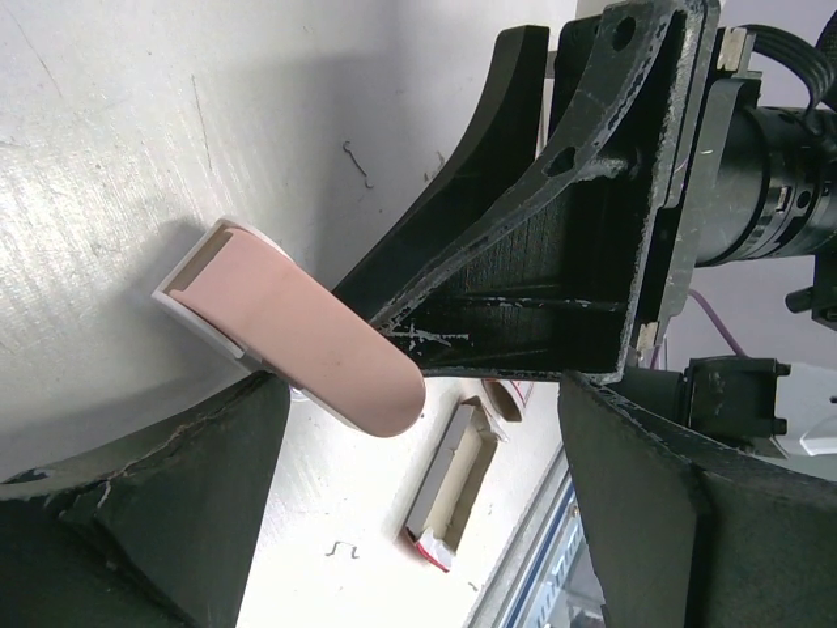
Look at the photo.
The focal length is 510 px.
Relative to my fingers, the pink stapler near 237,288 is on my left.
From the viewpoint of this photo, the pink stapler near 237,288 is 115 mm away.
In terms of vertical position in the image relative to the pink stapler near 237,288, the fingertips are further down.
